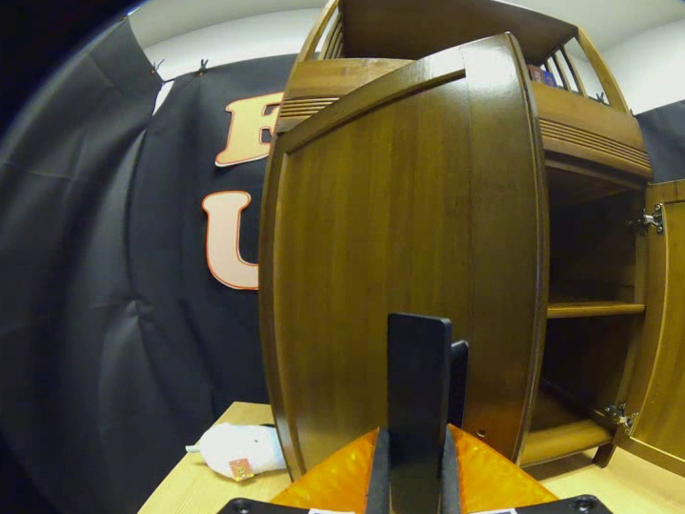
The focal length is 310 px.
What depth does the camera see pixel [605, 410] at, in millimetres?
approx. 328 millimetres
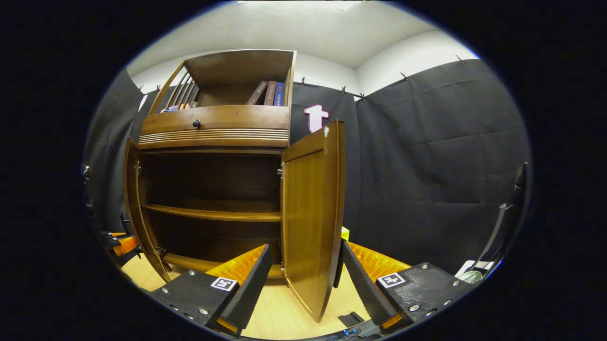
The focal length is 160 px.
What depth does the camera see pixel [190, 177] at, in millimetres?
approx. 706 millimetres
